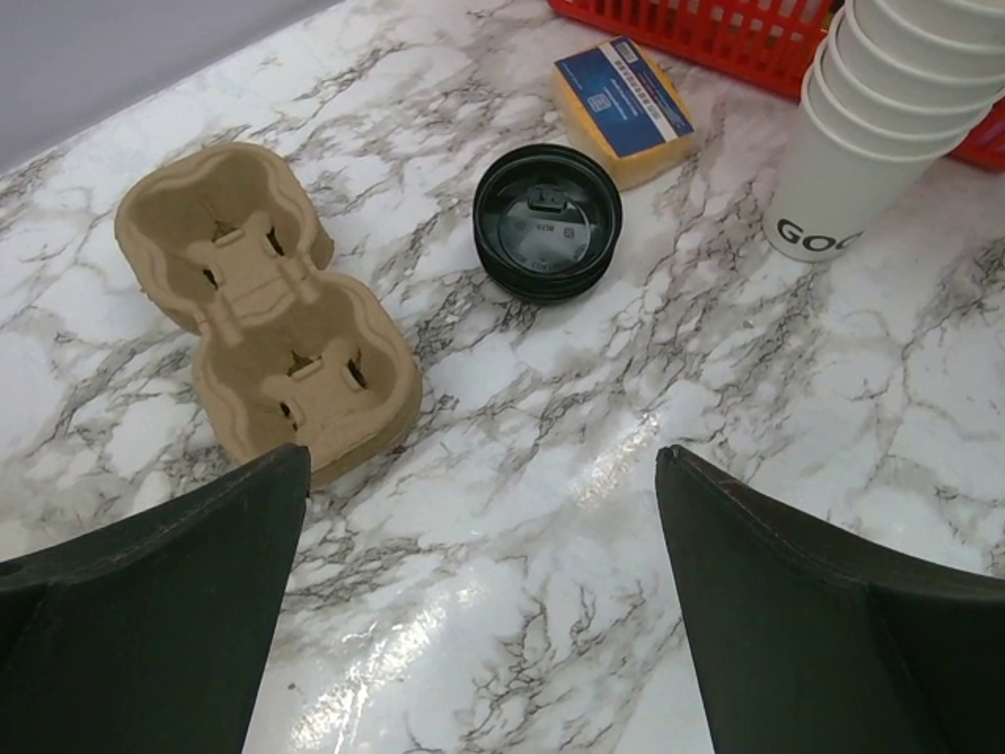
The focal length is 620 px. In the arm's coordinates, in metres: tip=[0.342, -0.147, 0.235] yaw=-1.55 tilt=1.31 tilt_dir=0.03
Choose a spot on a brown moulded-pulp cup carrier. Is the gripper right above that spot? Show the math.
Brown moulded-pulp cup carrier: at (305, 362)
Going straight down, the gripper lands at: (504, 579)
Error right in the picture: about -0.118 m
Error up in the picture: about 0.119 m
Picture right, in the arm's axes = (cos(yaw), sin(yaw)) = (cos(-1.55), sin(-1.55)) = (0.021, -1.000)
Picture up, in the arm's axes = (-sin(yaw), cos(yaw)) = (1.000, 0.021)
Move = error right * picture right + error up * picture up = -0.118 * (0.021, -1.000) + 0.119 * (1.000, 0.021) = (0.117, 0.120) m
Goal = tip + move = (0.342, -0.147) + (0.117, 0.120) = (0.459, -0.027) m
Length of the move = sqrt(0.117^2 + 0.120^2) = 0.168 m
Lined up (within 0.02 m)? 0.168 >= 0.02, so no
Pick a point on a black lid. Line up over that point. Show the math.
Black lid: at (545, 212)
Going straight down, the gripper lands at: (504, 579)
Error right in the picture: about 0.028 m
Error up in the picture: about 0.217 m
Picture right, in the arm's axes = (cos(yaw), sin(yaw)) = (cos(-1.55), sin(-1.55)) = (0.021, -1.000)
Picture up, in the arm's axes = (-sin(yaw), cos(yaw)) = (1.000, 0.021)
Move = error right * picture right + error up * picture up = 0.028 * (0.021, -1.000) + 0.217 * (1.000, 0.021) = (0.218, -0.023) m
Goal = tip + move = (0.342, -0.147) + (0.218, -0.023) = (0.560, -0.170) m
Length of the move = sqrt(0.218^2 + (-0.023)^2) = 0.219 m
Already lined up (within 0.02 m)? 0.219 >= 0.02, so no
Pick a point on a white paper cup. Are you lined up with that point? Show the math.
White paper cup: at (916, 87)
Going straight down, the gripper lands at: (504, 579)
Error right in the picture: about 0.189 m
Error up in the picture: about 0.190 m
Picture right, in the arm's axes = (cos(yaw), sin(yaw)) = (cos(-1.55), sin(-1.55)) = (0.021, -1.000)
Picture up, in the arm's axes = (-sin(yaw), cos(yaw)) = (1.000, 0.021)
Move = error right * picture right + error up * picture up = 0.189 * (0.021, -1.000) + 0.190 * (1.000, 0.021) = (0.194, -0.185) m
Goal = tip + move = (0.342, -0.147) + (0.194, -0.185) = (0.536, -0.332) m
Length of the move = sqrt(0.194^2 + (-0.185)^2) = 0.268 m
Lined up (within 0.02 m)? 0.268 >= 0.02, so no
